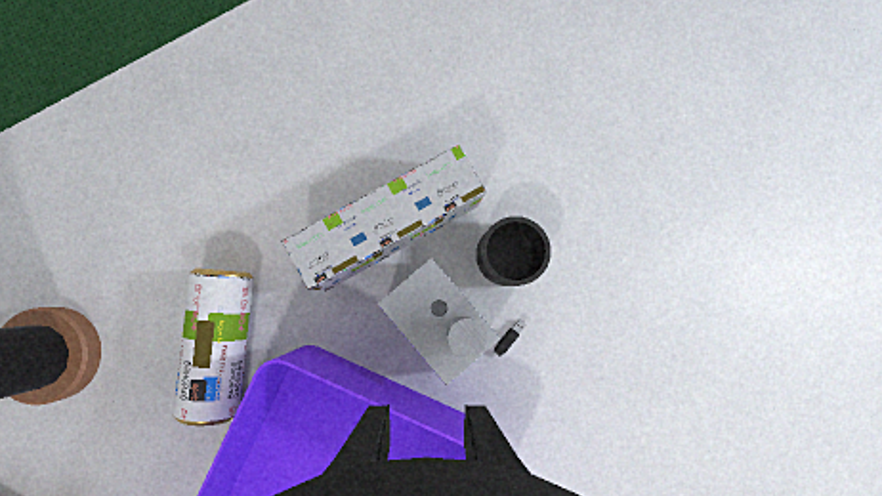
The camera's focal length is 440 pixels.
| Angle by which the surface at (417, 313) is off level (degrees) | 0 |
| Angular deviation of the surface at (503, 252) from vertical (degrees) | 90 |
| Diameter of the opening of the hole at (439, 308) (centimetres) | 1.4 |
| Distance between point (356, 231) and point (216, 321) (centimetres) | 14.5 |
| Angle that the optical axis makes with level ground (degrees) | 84 |
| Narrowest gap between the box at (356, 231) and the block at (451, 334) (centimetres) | 2.6 |
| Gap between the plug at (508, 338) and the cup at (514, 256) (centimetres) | 3.3 |
